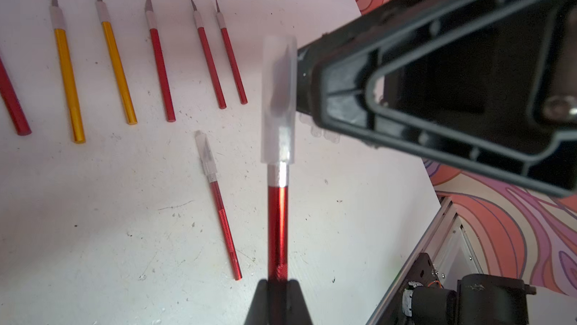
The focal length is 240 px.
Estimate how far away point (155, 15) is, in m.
0.26
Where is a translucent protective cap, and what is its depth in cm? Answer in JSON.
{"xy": [200, 138], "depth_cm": 24.7}
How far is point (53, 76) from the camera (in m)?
0.20
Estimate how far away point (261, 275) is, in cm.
25.8
